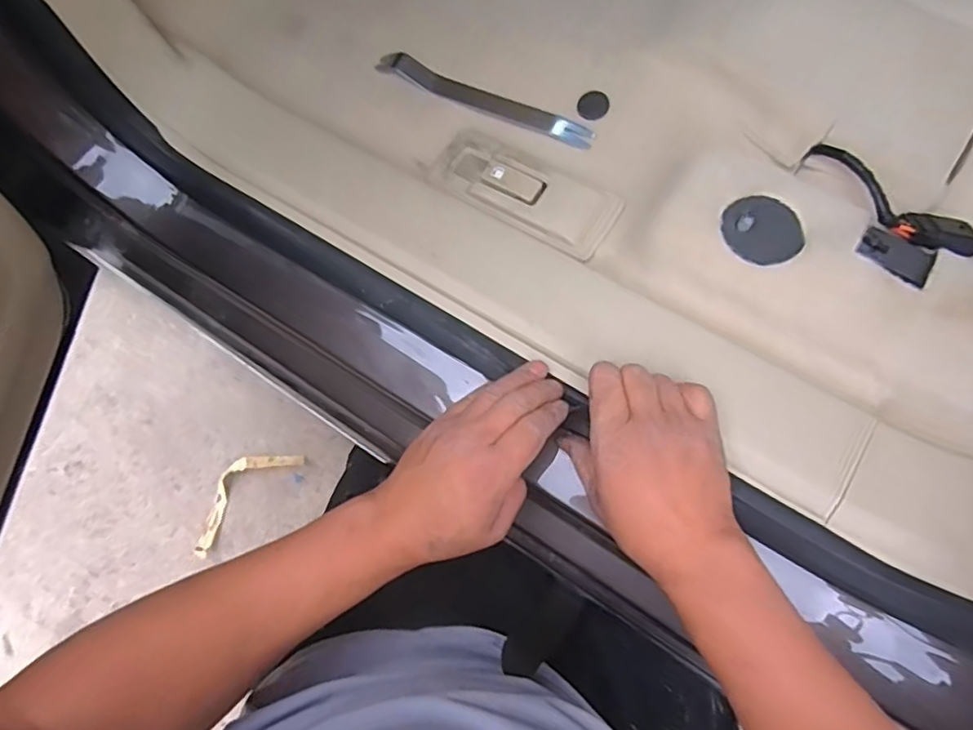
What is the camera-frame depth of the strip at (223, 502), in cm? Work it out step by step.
Edge pixels: (196, 555), (301, 455)
True size across the view ≈ 21.1 cm
Size in the image = √((301 − 196)² + (555 − 455)²) = 145 px
Focal length ≈ 600 px
Distance = focal length × true size / size in the image = 600 × 21.1 / 145 = 87.3 cm
